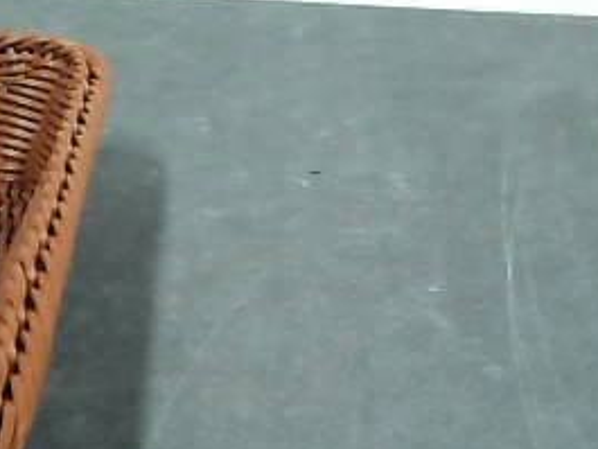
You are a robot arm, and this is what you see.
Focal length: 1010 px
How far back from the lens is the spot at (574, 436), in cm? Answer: 33.7 centimetres
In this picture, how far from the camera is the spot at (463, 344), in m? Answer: 0.380 metres
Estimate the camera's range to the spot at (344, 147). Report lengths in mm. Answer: 528 millimetres
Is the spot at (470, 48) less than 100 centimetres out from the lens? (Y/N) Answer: Y
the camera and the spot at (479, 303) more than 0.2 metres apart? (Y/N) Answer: Y
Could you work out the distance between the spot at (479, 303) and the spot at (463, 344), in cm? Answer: 3.2 centimetres
